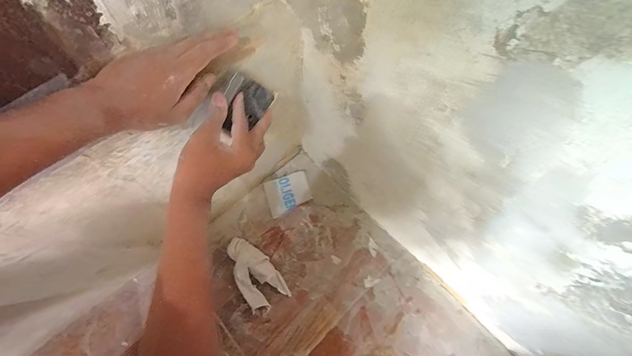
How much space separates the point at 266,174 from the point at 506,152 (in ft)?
1.597

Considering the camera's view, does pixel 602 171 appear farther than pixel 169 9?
No

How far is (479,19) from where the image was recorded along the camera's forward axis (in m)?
0.216

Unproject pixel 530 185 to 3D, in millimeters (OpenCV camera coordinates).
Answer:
(207, 8, 272)

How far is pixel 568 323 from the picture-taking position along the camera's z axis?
0.368m

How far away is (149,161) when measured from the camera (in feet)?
1.208

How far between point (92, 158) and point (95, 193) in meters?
0.059

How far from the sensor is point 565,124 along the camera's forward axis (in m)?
0.215

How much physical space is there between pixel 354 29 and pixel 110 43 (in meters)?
0.253

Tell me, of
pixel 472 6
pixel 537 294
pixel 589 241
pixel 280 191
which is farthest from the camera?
pixel 280 191

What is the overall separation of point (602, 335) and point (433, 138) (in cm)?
30.9

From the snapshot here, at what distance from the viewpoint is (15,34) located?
23.2cm

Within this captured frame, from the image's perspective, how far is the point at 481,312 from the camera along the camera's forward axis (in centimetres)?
50.3

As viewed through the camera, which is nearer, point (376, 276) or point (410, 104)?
point (410, 104)

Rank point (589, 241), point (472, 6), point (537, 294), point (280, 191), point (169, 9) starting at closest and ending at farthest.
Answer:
1. point (472, 6)
2. point (589, 241)
3. point (169, 9)
4. point (537, 294)
5. point (280, 191)

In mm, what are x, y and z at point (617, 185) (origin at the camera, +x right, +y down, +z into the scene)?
(231, 5, 216)

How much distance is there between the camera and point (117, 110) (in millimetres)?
271

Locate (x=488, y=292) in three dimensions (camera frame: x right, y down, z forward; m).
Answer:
(0.275, 0.182, 0.449)

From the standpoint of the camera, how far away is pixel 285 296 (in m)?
0.555

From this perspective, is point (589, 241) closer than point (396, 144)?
Yes

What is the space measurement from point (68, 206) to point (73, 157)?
0.244 ft

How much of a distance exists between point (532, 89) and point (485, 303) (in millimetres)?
399

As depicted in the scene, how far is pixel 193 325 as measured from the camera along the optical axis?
30.0cm
